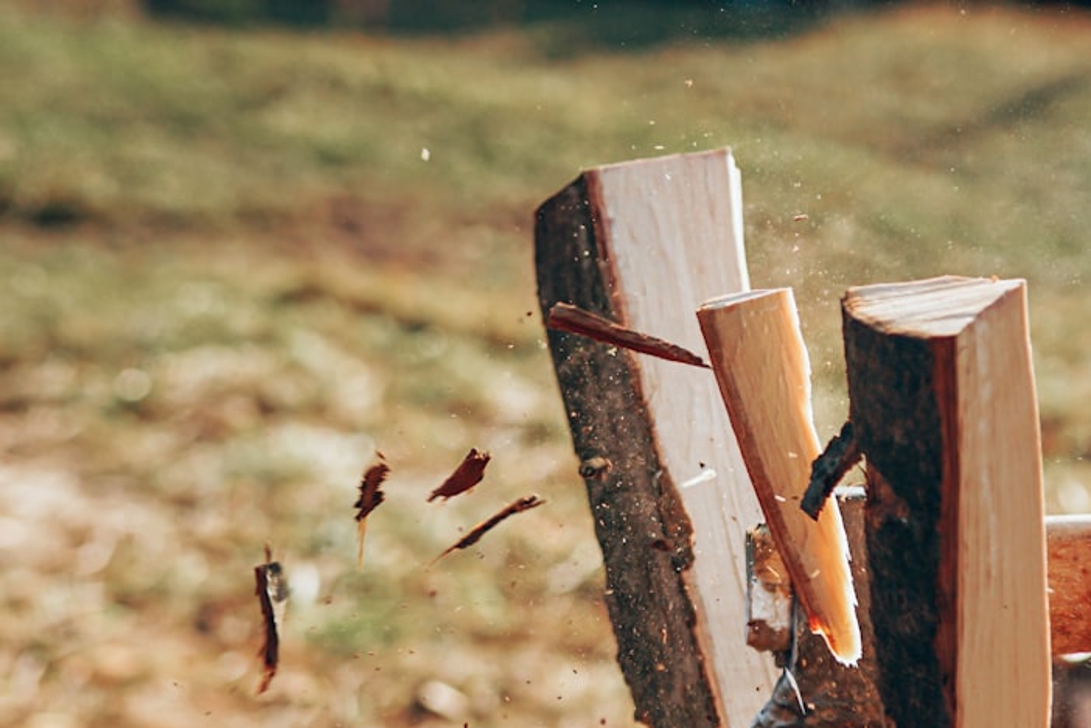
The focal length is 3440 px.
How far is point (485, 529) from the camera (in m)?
1.486
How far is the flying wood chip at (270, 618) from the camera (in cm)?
157.0
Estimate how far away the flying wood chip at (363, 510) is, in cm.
151.8
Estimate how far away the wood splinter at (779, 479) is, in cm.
140.1
